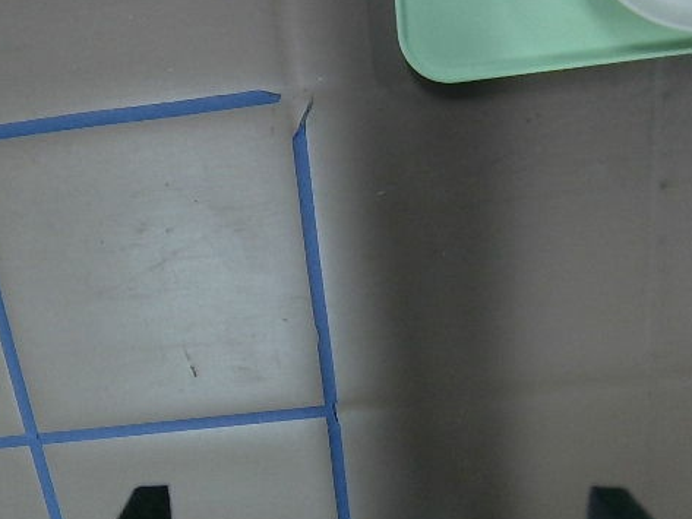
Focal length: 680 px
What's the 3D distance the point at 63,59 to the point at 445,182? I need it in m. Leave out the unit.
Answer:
0.274
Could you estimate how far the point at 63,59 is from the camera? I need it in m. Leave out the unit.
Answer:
0.452
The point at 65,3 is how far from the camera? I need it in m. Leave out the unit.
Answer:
0.444
